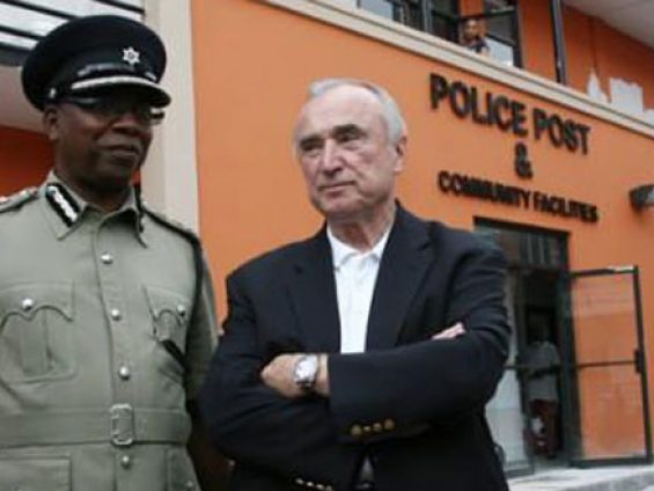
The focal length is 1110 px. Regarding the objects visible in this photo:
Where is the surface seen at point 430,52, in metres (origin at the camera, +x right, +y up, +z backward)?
(0.87, 1.63, -9.43)

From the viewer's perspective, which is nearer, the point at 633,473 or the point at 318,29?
the point at 318,29

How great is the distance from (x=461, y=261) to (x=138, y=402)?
0.67 m

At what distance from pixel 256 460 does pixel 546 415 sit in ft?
30.3

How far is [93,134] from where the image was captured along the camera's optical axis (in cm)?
208

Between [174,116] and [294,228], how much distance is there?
130cm

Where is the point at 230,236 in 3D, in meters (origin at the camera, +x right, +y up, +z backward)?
(-0.62, 0.06, -7.20)

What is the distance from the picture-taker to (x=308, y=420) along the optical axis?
2.00 m

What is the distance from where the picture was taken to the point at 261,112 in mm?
7596

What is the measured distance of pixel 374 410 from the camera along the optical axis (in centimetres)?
193

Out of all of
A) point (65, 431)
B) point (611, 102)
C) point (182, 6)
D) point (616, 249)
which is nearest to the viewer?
point (65, 431)

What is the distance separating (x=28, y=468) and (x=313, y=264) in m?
0.67

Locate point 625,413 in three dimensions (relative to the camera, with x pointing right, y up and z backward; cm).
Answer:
(303, -171, -1138)

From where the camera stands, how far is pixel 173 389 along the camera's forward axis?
7.10ft

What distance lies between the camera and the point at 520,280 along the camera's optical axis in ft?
34.6

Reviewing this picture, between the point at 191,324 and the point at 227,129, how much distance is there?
5.12 metres

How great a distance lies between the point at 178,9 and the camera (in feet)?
23.1

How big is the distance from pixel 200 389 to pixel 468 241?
0.61 m

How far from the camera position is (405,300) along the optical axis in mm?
2099

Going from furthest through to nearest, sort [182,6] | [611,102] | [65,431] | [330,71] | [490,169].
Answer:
[611,102], [490,169], [330,71], [182,6], [65,431]

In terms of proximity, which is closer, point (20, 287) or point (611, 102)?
point (20, 287)

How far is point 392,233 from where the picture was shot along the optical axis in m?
2.21

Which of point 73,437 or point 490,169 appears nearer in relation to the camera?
point 73,437
